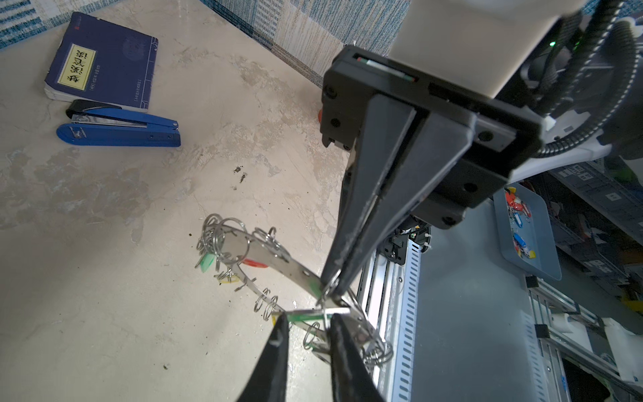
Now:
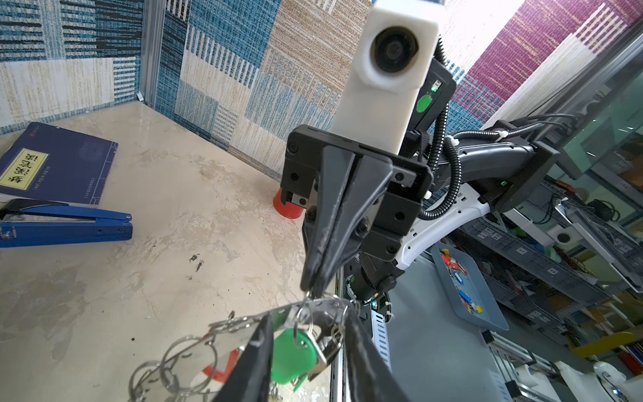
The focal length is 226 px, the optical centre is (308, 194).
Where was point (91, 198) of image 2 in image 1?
[141, 102]
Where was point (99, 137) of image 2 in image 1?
[139, 31]
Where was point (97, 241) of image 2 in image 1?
[151, 145]
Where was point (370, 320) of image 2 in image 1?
[405, 248]
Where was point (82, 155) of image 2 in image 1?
[126, 53]
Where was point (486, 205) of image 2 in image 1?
[607, 147]
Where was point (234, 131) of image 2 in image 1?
[278, 23]
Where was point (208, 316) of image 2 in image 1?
[251, 223]
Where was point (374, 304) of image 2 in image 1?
[412, 234]
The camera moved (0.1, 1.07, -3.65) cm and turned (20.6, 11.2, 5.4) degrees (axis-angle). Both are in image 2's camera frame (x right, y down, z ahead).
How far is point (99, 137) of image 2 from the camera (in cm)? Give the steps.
Same point in image 1: (139, 31)
Lens distortion: small, but non-square pixels can throw off triangulation
Depth ~ 49.6 cm
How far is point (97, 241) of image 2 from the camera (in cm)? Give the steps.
Same point in image 1: (151, 145)
Lens distortion: small
Corrected for the turn = (151, 145) rotated by (-20.6, -11.2, -5.4) degrees = (74, 246)
Parallax in x = 74 - 97 = -23 px
Pixels from centre = 74 - 308 = -234 px
Depth = (focal length * move right - pixels from centre * move ahead) / parallax = (226 * 0.1 - (-234) * (-3.65)) / (-23) = (22.6 - 854.1) / (-23) = -831.5 / (-23) = 36.2 cm
